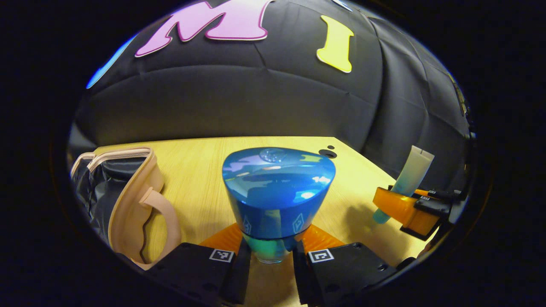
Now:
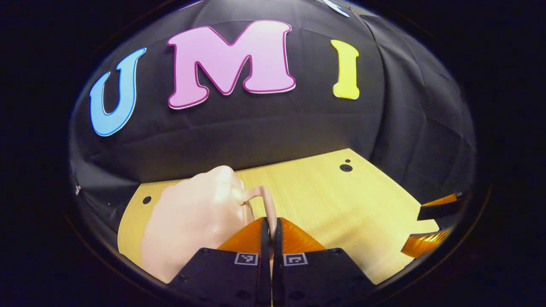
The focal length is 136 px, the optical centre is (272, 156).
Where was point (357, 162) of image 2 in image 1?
[343, 151]
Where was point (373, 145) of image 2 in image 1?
[365, 140]
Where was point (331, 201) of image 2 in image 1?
hidden
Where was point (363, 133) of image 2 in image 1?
[353, 121]
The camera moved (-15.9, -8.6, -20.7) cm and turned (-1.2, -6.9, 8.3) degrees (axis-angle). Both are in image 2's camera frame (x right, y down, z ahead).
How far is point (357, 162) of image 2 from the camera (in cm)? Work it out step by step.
In image 1: (343, 151)
Lens distortion: too large to triangulate
Estimated depth: about 56.0 cm
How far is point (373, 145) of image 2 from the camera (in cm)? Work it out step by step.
In image 1: (365, 140)
Lens distortion: too large to triangulate
Estimated depth: about 69.1 cm
